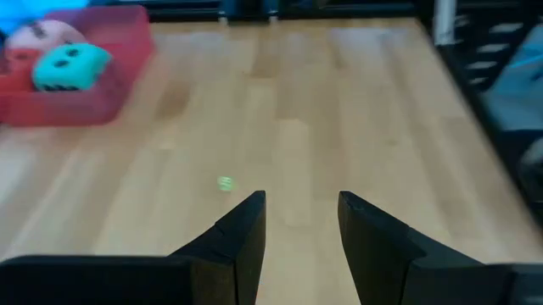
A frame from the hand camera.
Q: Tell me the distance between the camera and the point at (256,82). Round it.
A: roughly 45 cm
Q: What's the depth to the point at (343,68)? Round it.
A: roughly 46 cm
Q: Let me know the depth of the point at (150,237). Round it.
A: roughly 29 cm
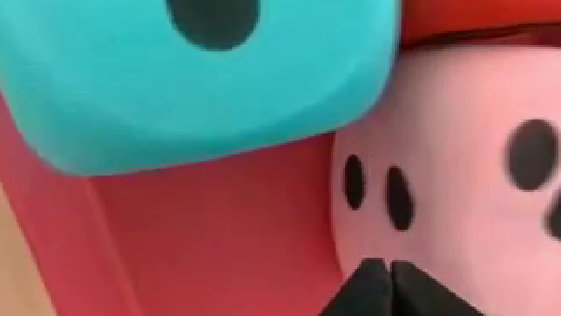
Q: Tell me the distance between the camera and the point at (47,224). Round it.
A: roughly 16 cm
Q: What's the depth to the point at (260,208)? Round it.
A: roughly 18 cm
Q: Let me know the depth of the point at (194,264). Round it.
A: roughly 17 cm
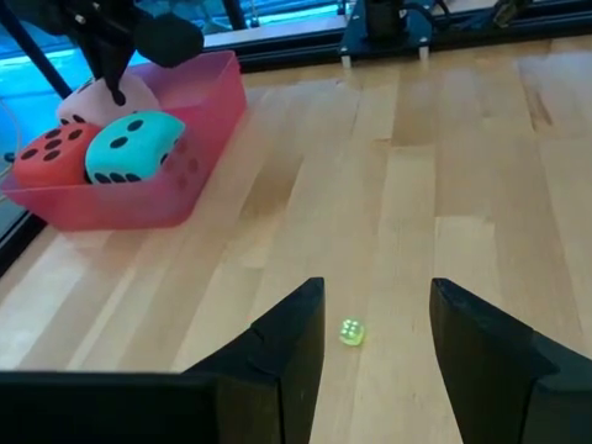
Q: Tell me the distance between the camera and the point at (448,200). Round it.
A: roughly 34 cm
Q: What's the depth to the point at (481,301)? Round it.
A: roughly 9 cm
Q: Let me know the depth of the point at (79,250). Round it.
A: roughly 42 cm
